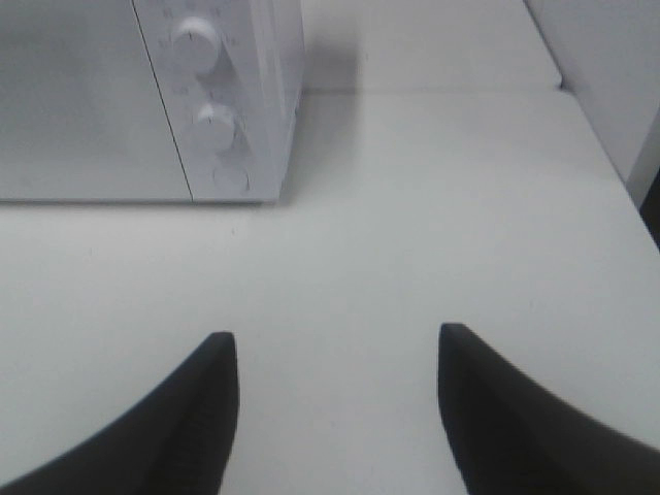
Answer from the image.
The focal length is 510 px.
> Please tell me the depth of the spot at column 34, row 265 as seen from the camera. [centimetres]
From where the picture was taken, the spot at column 34, row 265 is about 50.8 centimetres away.
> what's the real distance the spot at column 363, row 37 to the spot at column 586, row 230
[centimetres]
Straight-line distance, the spot at column 363, row 37 to the spot at column 586, row 230: 49.1 centimetres.
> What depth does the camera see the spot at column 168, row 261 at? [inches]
In camera coordinates, the spot at column 168, row 261 has a depth of 19.9 inches.
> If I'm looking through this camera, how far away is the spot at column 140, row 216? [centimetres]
In this image, the depth of the spot at column 140, row 216 is roughly 55.3 centimetres.
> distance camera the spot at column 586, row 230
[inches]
The distance between the lens and the spot at column 586, row 230 is 20.5 inches.
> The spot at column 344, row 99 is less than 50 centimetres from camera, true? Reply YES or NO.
NO
